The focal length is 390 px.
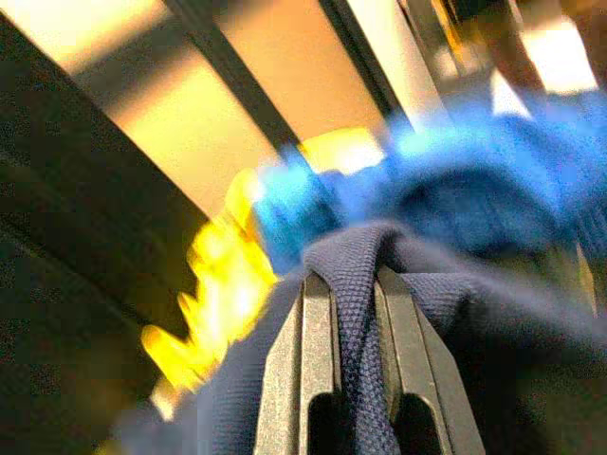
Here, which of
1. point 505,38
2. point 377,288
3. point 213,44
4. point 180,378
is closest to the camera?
point 377,288

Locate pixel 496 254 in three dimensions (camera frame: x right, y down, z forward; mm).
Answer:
(120, 19, 238)

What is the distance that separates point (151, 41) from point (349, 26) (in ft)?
1.545

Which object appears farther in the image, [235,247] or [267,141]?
[267,141]

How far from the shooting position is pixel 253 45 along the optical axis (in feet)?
2.650

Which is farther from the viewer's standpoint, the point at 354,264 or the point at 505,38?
the point at 505,38

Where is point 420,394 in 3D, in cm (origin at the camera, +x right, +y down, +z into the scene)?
(2.0, 3.0, 6.6)

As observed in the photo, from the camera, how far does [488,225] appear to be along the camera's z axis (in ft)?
0.763

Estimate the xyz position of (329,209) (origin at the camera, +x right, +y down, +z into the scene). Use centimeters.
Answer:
(1.8, -1.0, 26.1)

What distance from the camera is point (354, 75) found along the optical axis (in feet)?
3.146

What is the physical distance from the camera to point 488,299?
3.84 inches

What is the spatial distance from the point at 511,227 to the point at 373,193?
85mm

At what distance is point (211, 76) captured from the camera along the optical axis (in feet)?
2.541

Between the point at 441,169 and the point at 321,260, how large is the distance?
15.4 cm

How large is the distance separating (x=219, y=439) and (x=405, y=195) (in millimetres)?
182

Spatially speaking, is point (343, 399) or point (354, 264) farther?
point (354, 264)

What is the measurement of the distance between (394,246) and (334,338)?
4.7 centimetres

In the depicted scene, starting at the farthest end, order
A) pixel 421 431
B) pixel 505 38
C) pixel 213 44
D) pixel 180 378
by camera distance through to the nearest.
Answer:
pixel 505 38, pixel 213 44, pixel 180 378, pixel 421 431

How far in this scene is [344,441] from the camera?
0.226 ft

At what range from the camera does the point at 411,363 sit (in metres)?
0.071

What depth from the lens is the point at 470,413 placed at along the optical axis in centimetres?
6.5

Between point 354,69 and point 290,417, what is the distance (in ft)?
3.266

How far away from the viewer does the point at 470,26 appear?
104.6 cm
